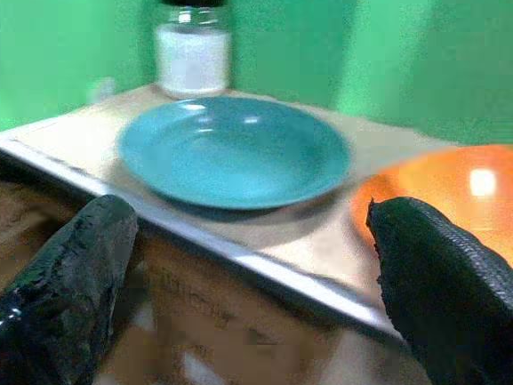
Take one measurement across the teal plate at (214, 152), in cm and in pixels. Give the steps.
True size ≈ 20.7 cm
Edge pixels: (119, 152), (348, 152)
Size in pixels = 348 − 119 = 229 px
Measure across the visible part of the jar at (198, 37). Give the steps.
True size ≈ 10.5 cm
Edge pixels: (156, 39), (229, 37)
Size in pixels = √((229 − 156)² + (39 − 37)²) = 73 px
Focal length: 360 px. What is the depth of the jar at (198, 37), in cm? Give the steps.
Depth = focal length × true size ÷ size in pixels = 360 × 10.5 ÷ 73 = 51.8 cm
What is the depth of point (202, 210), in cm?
30.3
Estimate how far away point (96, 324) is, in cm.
7.3
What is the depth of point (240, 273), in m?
0.263
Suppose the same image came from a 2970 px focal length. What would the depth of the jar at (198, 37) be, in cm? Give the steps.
Depth = focal length × true size ÷ size in pixels = 2970 × 10.5 ÷ 73 = 427.2 cm
